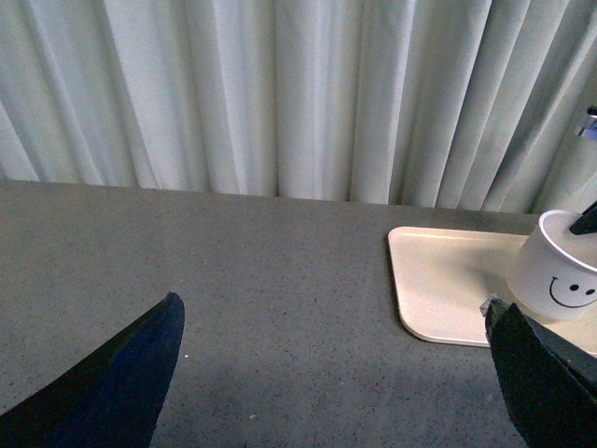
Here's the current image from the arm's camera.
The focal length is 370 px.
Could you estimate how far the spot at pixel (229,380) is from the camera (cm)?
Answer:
Looks like 35.7 cm.
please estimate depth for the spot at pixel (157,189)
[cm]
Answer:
That's 72.8 cm.
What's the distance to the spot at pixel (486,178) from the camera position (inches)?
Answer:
Roughly 24.7 in.
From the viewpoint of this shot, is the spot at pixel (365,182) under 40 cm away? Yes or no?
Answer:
no
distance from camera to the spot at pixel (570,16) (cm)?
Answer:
The spot at pixel (570,16) sits about 48.5 cm away.
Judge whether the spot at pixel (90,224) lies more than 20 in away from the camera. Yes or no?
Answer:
yes
